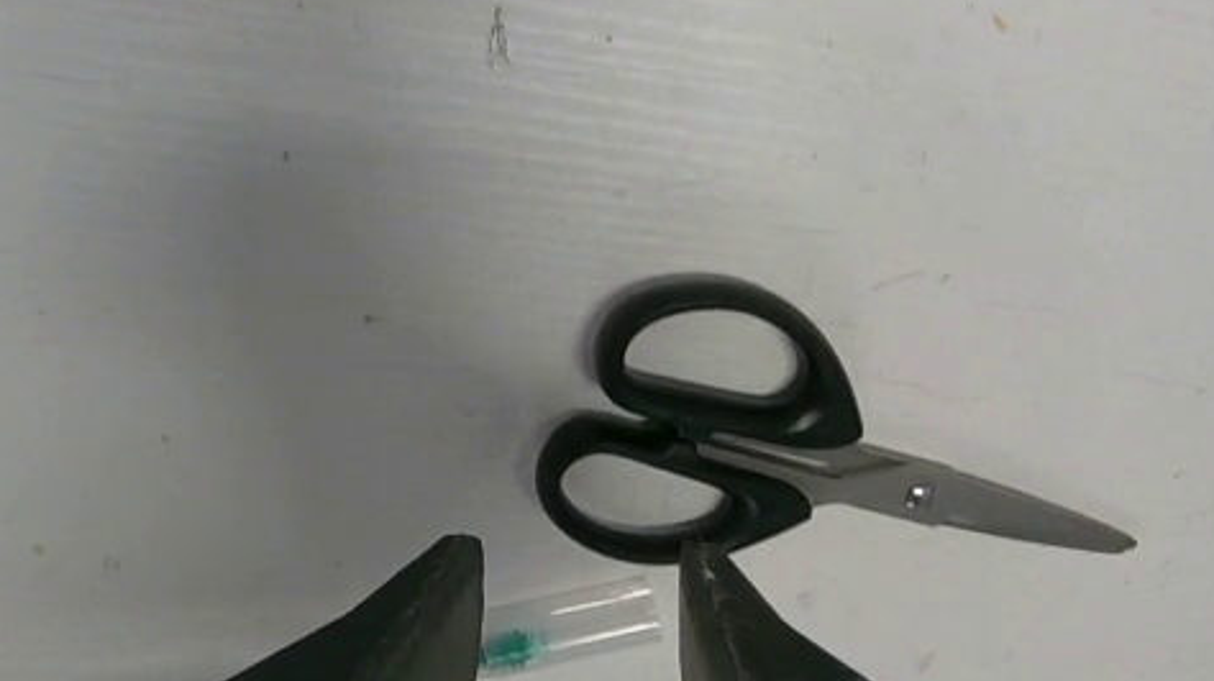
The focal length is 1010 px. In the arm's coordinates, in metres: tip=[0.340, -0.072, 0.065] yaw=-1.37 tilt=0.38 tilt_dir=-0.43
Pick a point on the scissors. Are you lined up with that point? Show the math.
Scissors: at (782, 451)
Spot straight below the gripper: (521, 381)
Gap right in the picture: about 0.053 m
Gap up in the picture: about -0.022 m
Picture right, in the arm's axes = (cos(yaw), sin(yaw)) = (cos(-1.37), sin(-1.37)) = (0.199, -0.980)
Picture up, in the arm's axes = (-sin(yaw), cos(yaw)) = (0.980, 0.199)
Move = gap right * picture right + gap up * picture up = 0.053 * (0.199, -0.980) + (-0.022) * (0.980, 0.199) = (-0.011, -0.056) m
New position = tip + move = (0.340, -0.072) + (-0.011, -0.056) = (0.329, -0.128) m
Distance to move = sqrt((-0.011)^2 + (-0.056)^2) = 0.057 m
Lined up (within 0.02 m)? 0.057 >= 0.02, so no
